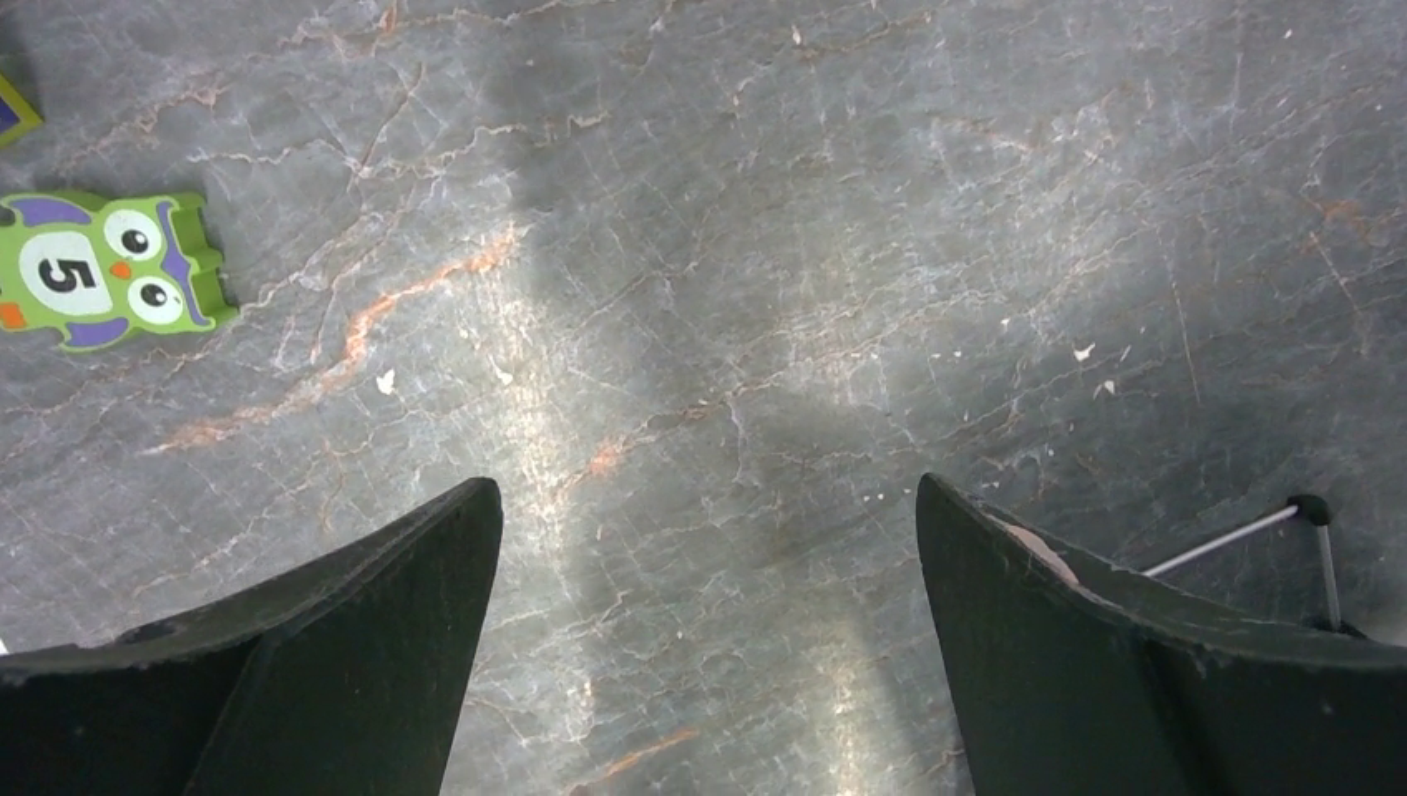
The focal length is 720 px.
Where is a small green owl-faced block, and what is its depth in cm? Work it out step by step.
Location: (110, 264)
Edges: (116, 201), (116, 340)
Size in the image = 340 − 201 = 139 px
Real size ≈ 4.9 cm
Depth = focal length × real size / size in the image = 720 × 4.9 / 139 = 25.4 cm
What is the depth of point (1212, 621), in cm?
7.5
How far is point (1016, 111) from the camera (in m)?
0.296
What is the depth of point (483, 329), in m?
0.293
